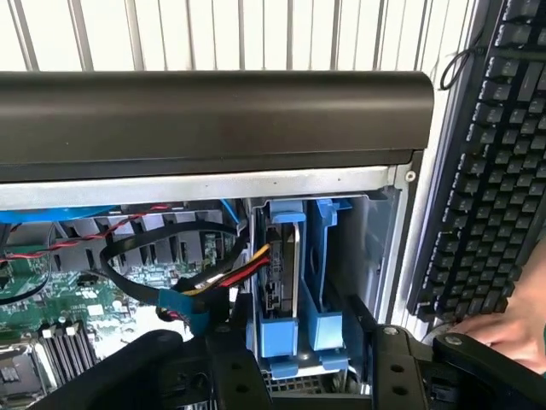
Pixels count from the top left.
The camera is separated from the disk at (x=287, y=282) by 19 centimeters.
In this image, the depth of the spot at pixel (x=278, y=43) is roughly 28 centimeters.
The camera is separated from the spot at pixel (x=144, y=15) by 26 centimeters.
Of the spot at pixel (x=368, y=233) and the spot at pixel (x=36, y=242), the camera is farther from the spot at pixel (x=36, y=242).
